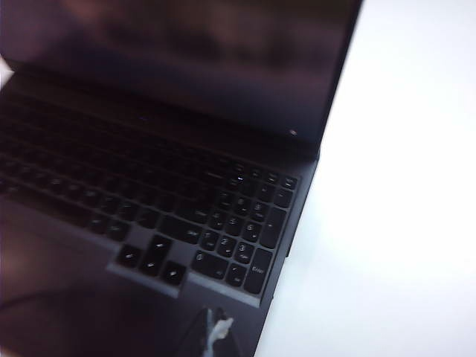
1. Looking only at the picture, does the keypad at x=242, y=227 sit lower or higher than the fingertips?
higher
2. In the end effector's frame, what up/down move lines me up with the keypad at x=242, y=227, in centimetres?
down 10.5 centimetres
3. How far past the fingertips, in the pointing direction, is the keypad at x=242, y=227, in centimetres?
~16.1 centimetres
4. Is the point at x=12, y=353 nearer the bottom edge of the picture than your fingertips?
yes
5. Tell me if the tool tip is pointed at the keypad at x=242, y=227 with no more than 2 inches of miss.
no
